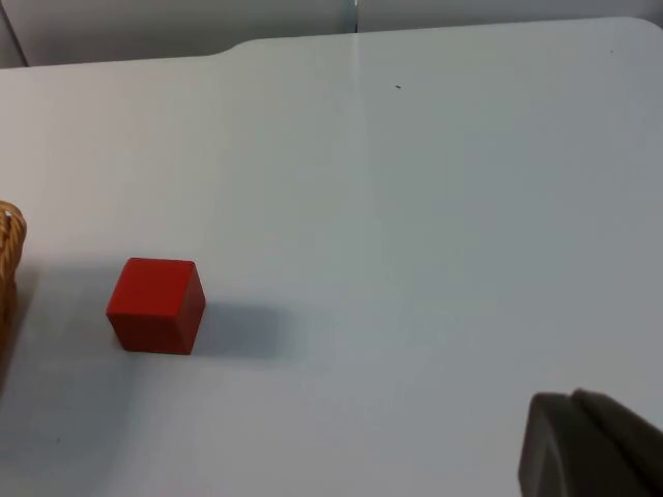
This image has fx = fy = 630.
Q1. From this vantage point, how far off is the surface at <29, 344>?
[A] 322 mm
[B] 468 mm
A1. [B]

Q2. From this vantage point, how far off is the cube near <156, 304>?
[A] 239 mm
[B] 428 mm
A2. [B]

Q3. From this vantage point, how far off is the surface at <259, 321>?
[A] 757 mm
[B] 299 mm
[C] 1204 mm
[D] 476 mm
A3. [D]

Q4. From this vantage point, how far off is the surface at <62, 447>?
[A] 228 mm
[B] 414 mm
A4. [B]

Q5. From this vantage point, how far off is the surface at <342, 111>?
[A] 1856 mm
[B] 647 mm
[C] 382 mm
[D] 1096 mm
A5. [B]

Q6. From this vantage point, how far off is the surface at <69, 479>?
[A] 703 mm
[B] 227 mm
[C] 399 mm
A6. [C]

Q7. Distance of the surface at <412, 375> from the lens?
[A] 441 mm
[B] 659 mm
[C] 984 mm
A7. [A]

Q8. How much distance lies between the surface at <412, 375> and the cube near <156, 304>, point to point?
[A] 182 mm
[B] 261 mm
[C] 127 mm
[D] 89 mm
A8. [A]

